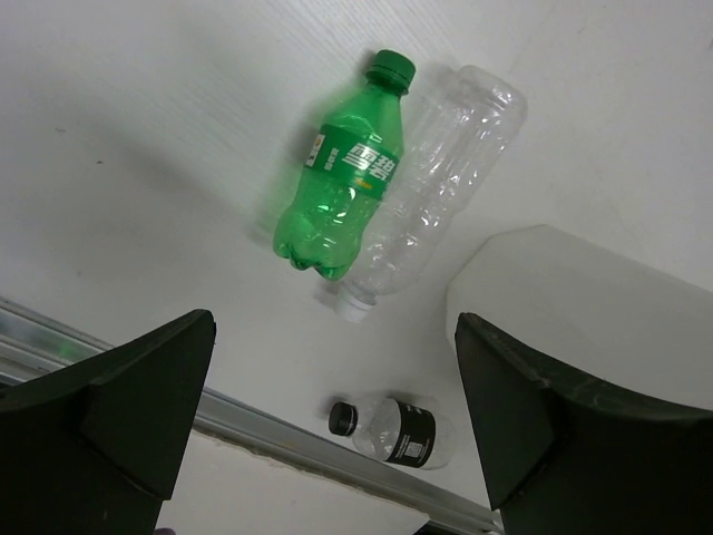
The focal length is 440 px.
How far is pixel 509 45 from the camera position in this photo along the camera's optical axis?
32.9 cm

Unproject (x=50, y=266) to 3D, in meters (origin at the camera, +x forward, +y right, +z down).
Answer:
(0.317, -0.218, -0.004)

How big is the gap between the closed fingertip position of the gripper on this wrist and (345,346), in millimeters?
283

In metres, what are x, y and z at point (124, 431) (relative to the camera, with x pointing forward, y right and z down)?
(0.094, -0.049, 0.035)

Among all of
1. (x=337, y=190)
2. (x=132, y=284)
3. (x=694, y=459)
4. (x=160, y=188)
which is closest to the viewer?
(x=694, y=459)

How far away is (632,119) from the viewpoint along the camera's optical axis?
390mm

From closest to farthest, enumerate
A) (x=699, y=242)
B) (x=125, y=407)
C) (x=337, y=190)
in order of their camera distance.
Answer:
(x=125, y=407) < (x=337, y=190) < (x=699, y=242)

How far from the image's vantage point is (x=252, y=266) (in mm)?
360

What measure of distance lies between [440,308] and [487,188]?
0.124 metres

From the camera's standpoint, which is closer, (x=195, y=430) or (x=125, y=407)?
(x=125, y=407)

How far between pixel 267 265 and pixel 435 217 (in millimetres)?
141

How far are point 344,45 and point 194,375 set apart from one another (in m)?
0.254

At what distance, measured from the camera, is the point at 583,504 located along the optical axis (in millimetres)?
69

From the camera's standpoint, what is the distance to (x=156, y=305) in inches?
13.93

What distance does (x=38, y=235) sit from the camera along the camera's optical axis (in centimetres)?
30.5

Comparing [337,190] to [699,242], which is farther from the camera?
[699,242]

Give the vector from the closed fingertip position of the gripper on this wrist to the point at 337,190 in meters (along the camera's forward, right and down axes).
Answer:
(0.140, -0.002, -0.071)

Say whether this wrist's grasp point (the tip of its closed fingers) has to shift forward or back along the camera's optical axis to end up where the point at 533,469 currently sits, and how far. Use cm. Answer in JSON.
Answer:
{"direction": "back", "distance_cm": 6.4}

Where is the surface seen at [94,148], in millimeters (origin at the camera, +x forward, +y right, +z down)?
(289, -169, -82)

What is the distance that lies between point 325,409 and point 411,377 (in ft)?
0.320

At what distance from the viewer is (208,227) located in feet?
1.099

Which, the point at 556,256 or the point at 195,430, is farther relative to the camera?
the point at 195,430

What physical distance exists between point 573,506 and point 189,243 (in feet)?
1.033

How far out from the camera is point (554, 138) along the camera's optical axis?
37.9 centimetres

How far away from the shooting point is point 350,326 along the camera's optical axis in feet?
1.366

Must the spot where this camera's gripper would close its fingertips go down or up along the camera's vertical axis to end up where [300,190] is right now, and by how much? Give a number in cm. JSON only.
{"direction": "up", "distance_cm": 7.4}

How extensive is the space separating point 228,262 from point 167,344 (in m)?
0.244
